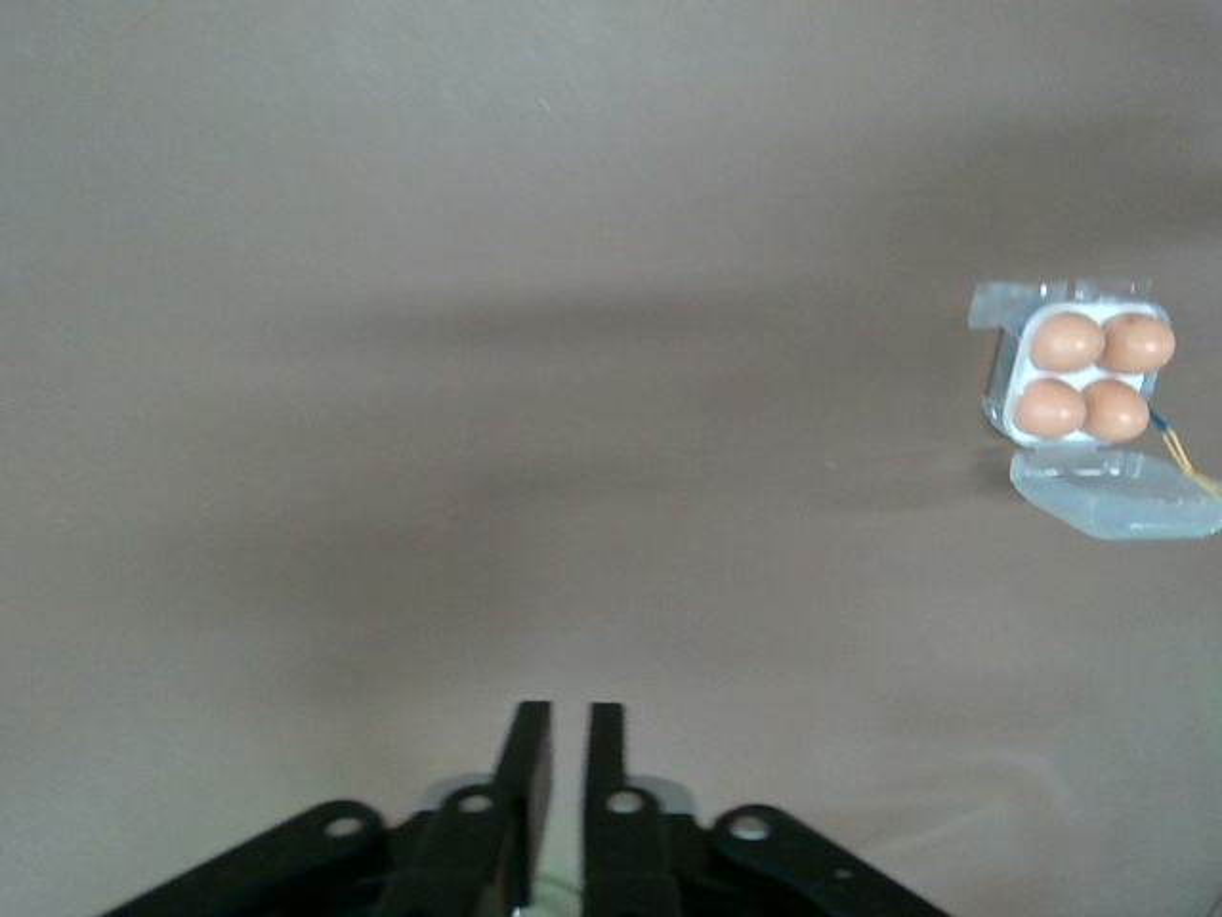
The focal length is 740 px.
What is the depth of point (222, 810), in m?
0.624
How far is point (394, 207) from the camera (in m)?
0.444
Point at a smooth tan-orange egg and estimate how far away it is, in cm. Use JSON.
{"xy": [1066, 342], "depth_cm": 47.8}
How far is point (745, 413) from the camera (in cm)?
52.3
